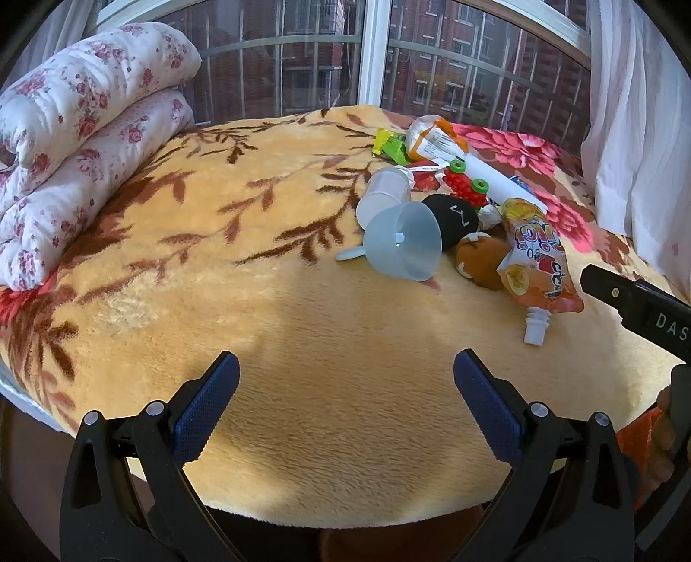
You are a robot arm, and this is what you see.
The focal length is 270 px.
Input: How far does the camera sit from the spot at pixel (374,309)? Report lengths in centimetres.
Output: 18.1
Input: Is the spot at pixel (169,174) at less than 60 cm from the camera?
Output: yes
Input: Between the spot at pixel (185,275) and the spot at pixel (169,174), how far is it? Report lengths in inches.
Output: 9.8
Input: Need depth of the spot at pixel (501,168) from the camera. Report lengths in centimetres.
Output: 44.7
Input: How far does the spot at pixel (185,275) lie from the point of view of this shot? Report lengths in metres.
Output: 0.192
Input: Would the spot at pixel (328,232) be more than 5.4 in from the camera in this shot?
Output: yes
